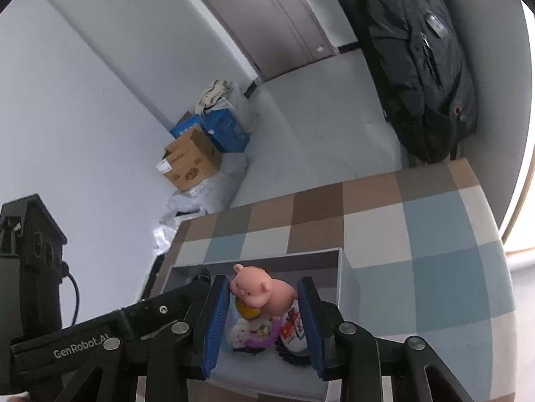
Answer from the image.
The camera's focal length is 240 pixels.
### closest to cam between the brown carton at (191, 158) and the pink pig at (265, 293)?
the pink pig

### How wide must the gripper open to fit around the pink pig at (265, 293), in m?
0.018 m

